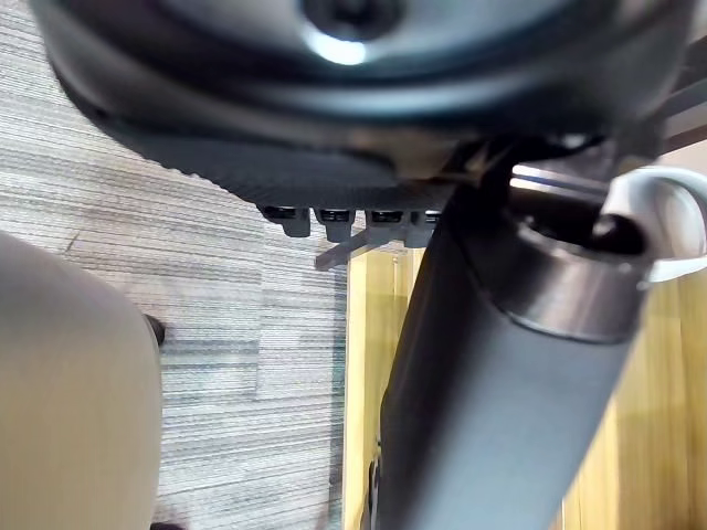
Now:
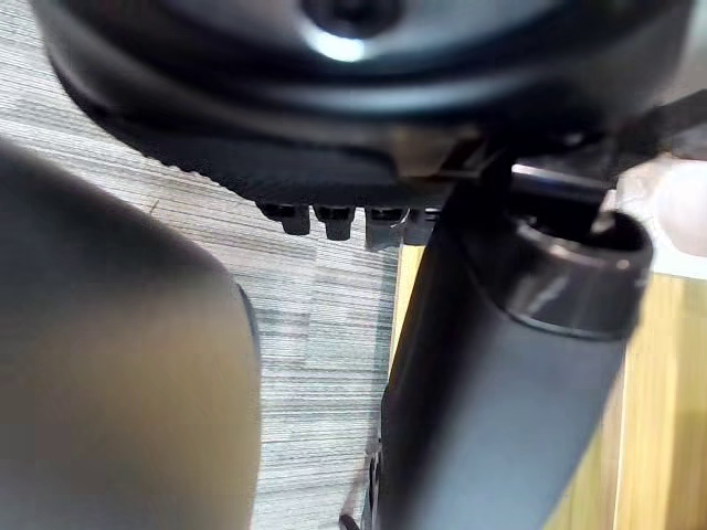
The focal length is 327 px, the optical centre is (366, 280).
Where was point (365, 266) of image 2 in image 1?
[316, 286]
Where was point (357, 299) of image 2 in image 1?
[310, 321]
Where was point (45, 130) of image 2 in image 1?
out of view
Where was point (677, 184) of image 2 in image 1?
hidden
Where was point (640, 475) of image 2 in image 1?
[584, 489]
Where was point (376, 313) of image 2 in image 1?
[331, 333]
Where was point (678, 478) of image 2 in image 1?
[627, 486]
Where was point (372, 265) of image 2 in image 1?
[324, 284]
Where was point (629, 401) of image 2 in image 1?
hidden
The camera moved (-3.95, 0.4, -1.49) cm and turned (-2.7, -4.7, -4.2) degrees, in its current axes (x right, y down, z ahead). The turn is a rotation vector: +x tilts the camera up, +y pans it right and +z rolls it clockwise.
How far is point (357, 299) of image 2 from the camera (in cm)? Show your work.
Same point in image 1: (310, 321)
Lens distortion: small
With the camera's turn undone = (310, 321) rotated by (2.7, 4.7, 4.2) degrees = (335, 302)
Shift in x = 335 - 357 = -22 px
Pixels from centre = 335 - 366 = -31 px
Depth = (focal length · move right - pixels from centre · move ahead) / shift = (327 · (-3.95) - (-31) · (-1.49)) / (-22) = (-1291.65 - 46.19) / (-22) = -1337.84 / (-22) = 60.8 cm
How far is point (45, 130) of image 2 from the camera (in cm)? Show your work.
Same point in image 1: out of view, so can't triangulate
Depth by eye ≈ 43.5 cm
